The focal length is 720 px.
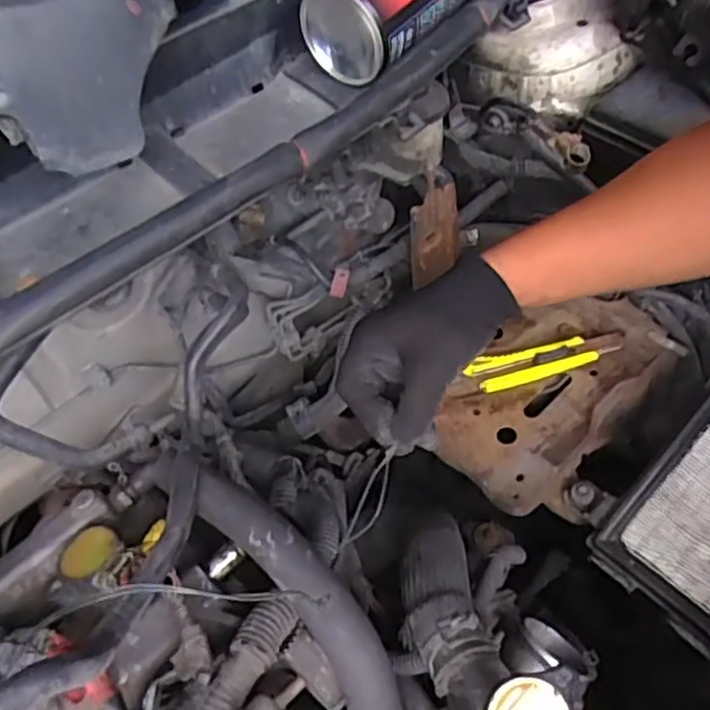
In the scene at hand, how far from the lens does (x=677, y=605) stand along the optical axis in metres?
0.53

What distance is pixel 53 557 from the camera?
49.4cm

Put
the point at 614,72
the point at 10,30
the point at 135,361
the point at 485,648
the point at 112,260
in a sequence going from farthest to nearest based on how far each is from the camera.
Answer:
the point at 135,361
the point at 614,72
the point at 485,648
the point at 112,260
the point at 10,30

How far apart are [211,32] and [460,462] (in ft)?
1.28

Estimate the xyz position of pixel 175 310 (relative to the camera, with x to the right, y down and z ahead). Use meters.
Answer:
(-0.186, -0.047, 0.769)

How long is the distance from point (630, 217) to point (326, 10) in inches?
8.97

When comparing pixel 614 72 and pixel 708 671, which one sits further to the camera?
pixel 614 72

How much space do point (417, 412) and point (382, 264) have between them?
0.20 metres

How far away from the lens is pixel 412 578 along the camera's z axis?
467mm

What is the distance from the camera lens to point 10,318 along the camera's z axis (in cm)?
34.7

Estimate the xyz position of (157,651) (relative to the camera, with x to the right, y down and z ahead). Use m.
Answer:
(-0.118, 0.179, 0.446)

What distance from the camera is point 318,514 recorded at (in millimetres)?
522

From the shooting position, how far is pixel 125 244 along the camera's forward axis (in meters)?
0.36

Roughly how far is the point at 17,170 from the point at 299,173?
5.98 inches

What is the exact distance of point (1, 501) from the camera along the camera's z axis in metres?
0.75

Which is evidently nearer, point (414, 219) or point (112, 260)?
point (112, 260)

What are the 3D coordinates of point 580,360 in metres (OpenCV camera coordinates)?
(0.215, 0.005, 0.664)

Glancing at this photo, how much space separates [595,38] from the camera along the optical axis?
63.9 centimetres

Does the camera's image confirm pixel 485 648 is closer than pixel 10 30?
No

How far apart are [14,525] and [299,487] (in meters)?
0.45

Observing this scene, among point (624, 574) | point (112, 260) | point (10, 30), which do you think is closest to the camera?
point (10, 30)

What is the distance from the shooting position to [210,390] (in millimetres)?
744

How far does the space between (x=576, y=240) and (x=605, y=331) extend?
0.26 metres
